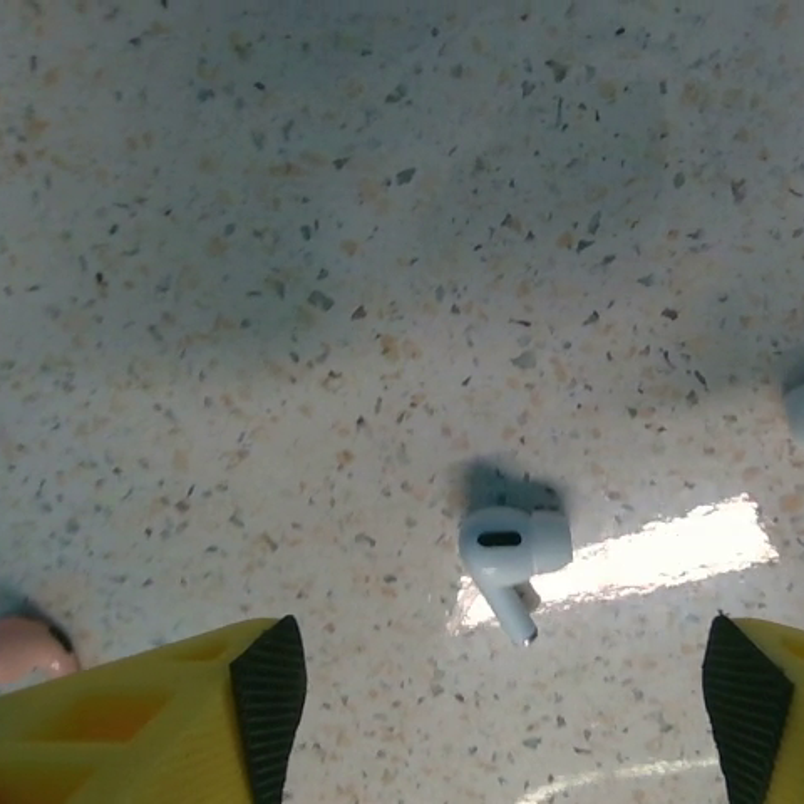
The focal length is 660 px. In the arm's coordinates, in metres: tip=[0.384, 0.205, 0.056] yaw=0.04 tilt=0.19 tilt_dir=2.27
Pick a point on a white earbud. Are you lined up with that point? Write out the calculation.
White earbud: pixel (511, 545)
Where the gripper would land: (521, 540)
Gap right in the image ≈ -0.002 m
Gap up in the image ≈ 0.000 m
Image right, in the arm's axes = (cos(yaw), sin(yaw)) = (cos(0.04), sin(0.04)) = (0.999, 0.040)
Image up, in the arm's axes = (-sin(yaw), cos(yaw)) = (-0.040, 0.999)
Move = gap right * image right + gap up * image up = -0.002 * (0.999, 0.040) + 0.000 * (-0.040, 0.999) = (-0.002, 0.000) m
Target = tip + move = (0.384, 0.205) + (-0.002, 0.000) = (0.382, 0.205) m
Length of the move = sqrt((-0.002)^2 + 0.000^2) = 0.002 m
Lined up (within 0.02 m)? 0.002 < 0.02, so yes
